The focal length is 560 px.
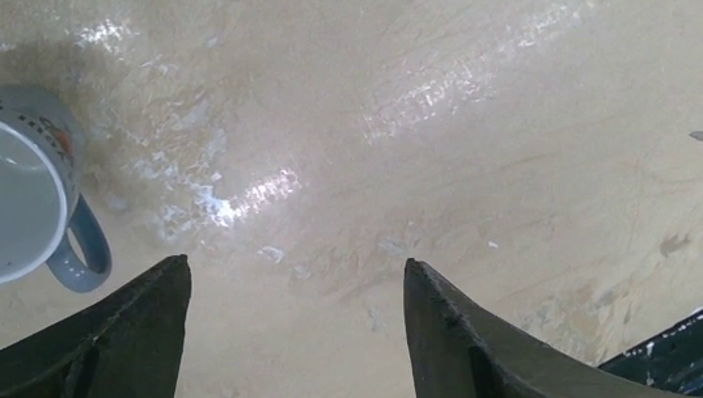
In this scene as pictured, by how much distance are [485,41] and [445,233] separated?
0.12 m

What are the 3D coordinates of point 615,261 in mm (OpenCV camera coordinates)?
(178, 41, 386)

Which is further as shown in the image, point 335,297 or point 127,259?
point 335,297

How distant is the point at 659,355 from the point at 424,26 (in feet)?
1.02

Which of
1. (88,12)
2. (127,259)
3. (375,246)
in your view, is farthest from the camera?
(375,246)

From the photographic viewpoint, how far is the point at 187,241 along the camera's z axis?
12.27 inches

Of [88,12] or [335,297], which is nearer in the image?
[88,12]

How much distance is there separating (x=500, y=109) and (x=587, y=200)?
3.60 inches

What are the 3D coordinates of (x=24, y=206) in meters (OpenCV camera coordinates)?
(-0.135, 0.003, 0.226)

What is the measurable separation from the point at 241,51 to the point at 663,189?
0.28 meters

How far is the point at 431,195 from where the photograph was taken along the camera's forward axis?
1.098 feet

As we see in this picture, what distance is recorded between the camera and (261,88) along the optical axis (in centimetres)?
28.6

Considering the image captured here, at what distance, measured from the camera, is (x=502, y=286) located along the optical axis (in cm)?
37.3

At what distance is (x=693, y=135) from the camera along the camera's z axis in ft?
1.18

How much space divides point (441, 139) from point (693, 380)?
11.82 inches

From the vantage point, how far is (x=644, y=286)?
40.1 cm

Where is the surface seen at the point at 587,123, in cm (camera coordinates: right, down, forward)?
(14.0, -4.5, 33.8)

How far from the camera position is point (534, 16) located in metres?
0.30

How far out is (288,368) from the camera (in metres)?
0.36

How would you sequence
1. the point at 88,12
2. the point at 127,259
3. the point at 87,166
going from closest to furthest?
the point at 88,12 → the point at 87,166 → the point at 127,259

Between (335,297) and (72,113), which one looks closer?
(72,113)

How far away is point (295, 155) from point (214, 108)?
5.0 cm

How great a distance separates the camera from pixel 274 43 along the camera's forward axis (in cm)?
27.9
